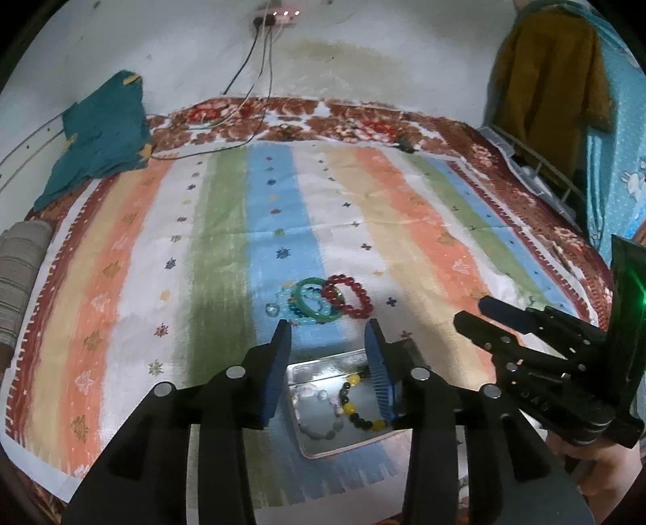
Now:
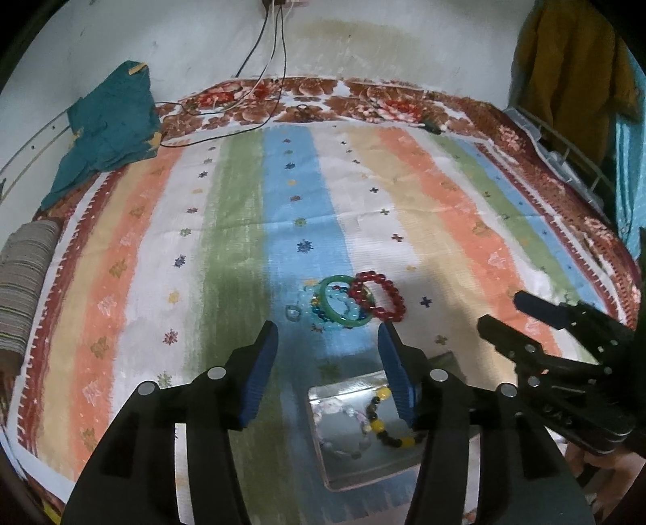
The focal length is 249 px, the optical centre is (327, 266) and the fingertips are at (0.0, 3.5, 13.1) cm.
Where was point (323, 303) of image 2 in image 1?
[298, 302]
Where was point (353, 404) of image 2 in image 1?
[327, 389]
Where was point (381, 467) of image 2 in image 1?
[354, 446]
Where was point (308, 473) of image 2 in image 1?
[287, 451]
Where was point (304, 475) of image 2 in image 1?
[282, 453]
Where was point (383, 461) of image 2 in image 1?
[355, 441]
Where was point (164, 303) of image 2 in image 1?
[156, 300]
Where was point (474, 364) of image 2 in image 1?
[438, 356]
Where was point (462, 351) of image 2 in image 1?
[425, 345]
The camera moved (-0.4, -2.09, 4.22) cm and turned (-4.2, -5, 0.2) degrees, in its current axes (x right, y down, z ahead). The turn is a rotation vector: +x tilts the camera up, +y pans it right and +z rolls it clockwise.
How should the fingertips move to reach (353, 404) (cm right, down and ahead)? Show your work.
Match in image 1: (327, 389)
Lens distortion: too large to triangulate
Depth by eye ≈ 22.6 cm
Right of the camera ≈ 2.7 cm
Down from the camera ≈ 14.2 cm
From the fingertips = (right, down, depth) − fingertips = (2.7, 14.2, 22.6) − (0.0, 3.5, 13.1) = (2.7, 10.7, 9.5) cm
Would the fingertips close on that exact spot? no
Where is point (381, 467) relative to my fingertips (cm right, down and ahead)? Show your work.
Match in image 1: (354, 446)
Lens distortion: too large to triangulate
Depth by eye ≈ 18.1 cm
Right of the camera ≈ 5.4 cm
Down from the camera ≈ 19.9 cm
From the fingertips = (right, down, depth) − fingertips = (5.4, 19.9, 18.1) − (0.0, 3.5, 13.1) = (5.4, 16.4, 5.0) cm
Would the fingertips close on that exact spot? no
